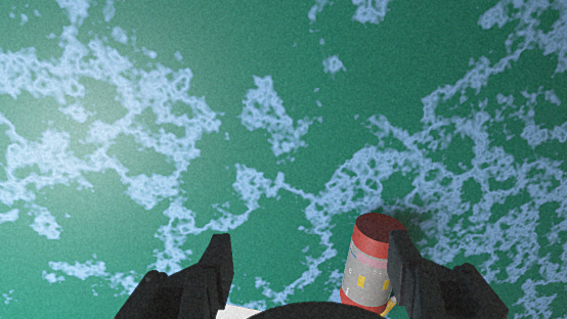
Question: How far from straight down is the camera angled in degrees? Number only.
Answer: 25

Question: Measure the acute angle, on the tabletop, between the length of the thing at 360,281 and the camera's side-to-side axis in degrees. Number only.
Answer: 83

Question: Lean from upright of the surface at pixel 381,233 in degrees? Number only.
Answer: 0

